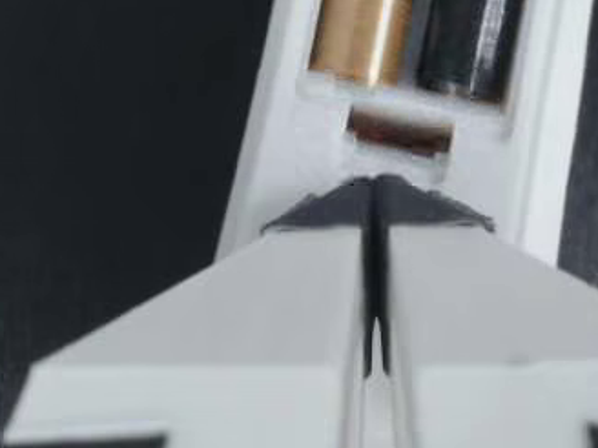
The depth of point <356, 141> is 0.19 metres.
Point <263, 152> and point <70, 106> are 0.05 metres apart.
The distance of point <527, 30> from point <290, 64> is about 0.04 metres.
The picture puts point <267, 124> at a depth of 0.19 metres.
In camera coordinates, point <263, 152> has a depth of 0.19 metres.
